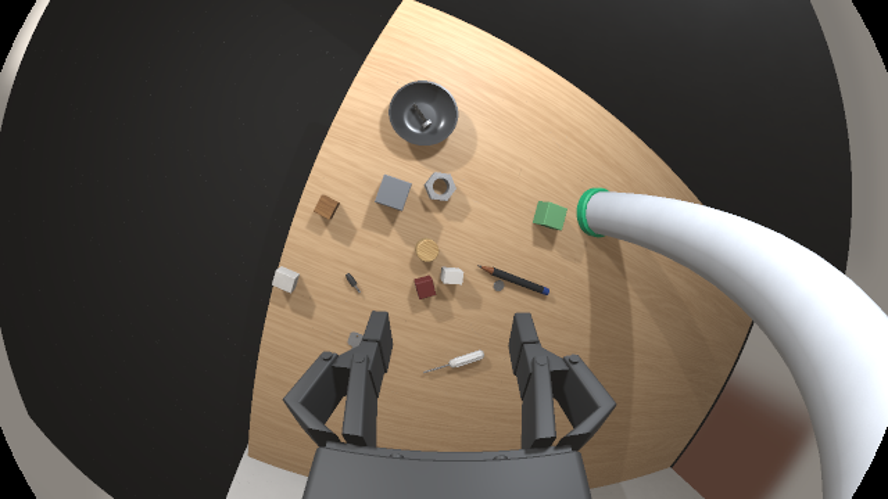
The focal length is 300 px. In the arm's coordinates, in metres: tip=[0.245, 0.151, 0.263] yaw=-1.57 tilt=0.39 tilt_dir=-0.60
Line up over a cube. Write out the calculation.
Cube: at (425, 287)
Spot straight below the gripper: (405, 244)
Gap right in the picture ~ 0.025 m
Gap up in the picture ~ -0.060 m
Picture right, in the arm's axes = (cos(yaw), sin(yaw)) = (cos(-1.57), sin(-1.57)) = (0.001, -1.000)
Picture up, in the arm's axes = (-sin(yaw), cos(yaw)) = (1.000, 0.001)
Move = gap right * picture right + gap up * picture up = 0.025 * (0.001, -1.000) + (-0.060) * (1.000, 0.001) = (-0.060, -0.025) m
Goal = tip + move = (0.245, 0.151) + (-0.060, -0.025) = (0.185, 0.126) m
Distance to move = sqrt((-0.060)**2 + (-0.025)**2) = 0.065 m
Lined up before the move (within 0.02 m)? 0.065 >= 0.02, so no
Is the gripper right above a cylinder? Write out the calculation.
Cylinder: at (426, 250)
Spot straight below the gripper: (405, 244)
Gap right in the picture ~ 0.028 m
Gap up in the picture ~ -0.006 m
Picture right, in the arm's axes = (cos(yaw), sin(yaw)) = (cos(-1.57), sin(-1.57)) = (0.001, -1.000)
Picture up, in the arm's axes = (-sin(yaw), cos(yaw)) = (1.000, 0.001)
Move = gap right * picture right + gap up * picture up = 0.028 * (0.001, -1.000) + (-0.006) * (1.000, 0.001) = (-0.006, -0.028) m
Goal = tip + move = (0.245, 0.151) + (-0.006, -0.028) = (0.239, 0.123) m
Distance to move = sqrt((-0.006)**2 + (-0.028)**2) = 0.029 m
Lined up (within 0.02 m)? 0.029 >= 0.02, so no
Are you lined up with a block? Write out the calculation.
Block: at (451, 276)
Spot straight below the gripper: (405, 244)
Gap right in the picture ~ 0.064 m
Gap up in the picture ~ -0.045 m
Picture right, in the arm's axes = (cos(yaw), sin(yaw)) = (cos(-1.57), sin(-1.57)) = (0.001, -1.000)
Picture up, in the arm's axes = (-sin(yaw), cos(yaw)) = (1.000, 0.001)
Move = gap right * picture right + gap up * picture up = 0.064 * (0.001, -1.000) + (-0.045) * (1.000, 0.001) = (-0.045, -0.064) m
Goal = tip + move = (0.245, 0.151) + (-0.045, -0.064) = (0.200, 0.087) m
Distance to move = sqrt((-0.045)**2 + (-0.064)**2) = 0.078 m
Lined up (within 0.02 m)? 0.078 >= 0.02, so no
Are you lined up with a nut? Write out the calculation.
Nut: at (447, 182)
Spot straight below the gripper: (405, 244)
Gap right in the picture ~ 0.059 m
Gap up in the picture ~ 0.091 m
Picture right, in the arm's axes = (cos(yaw), sin(yaw)) = (cos(-1.57), sin(-1.57)) = (0.001, -1.000)
Picture up, in the arm's axes = (-sin(yaw), cos(yaw)) = (1.000, 0.001)
Move = gap right * picture right + gap up * picture up = 0.059 * (0.001, -1.000) + 0.091 * (1.000, 0.001) = (0.091, -0.059) m
Goal = tip + move = (0.245, 0.151) + (0.091, -0.059) = (0.336, 0.092) m
Distance to move = sqrt(0.091**2 + (-0.059)**2) = 0.108 m
Lined up (within 0.02 m)? 0.108 >= 0.02, so no
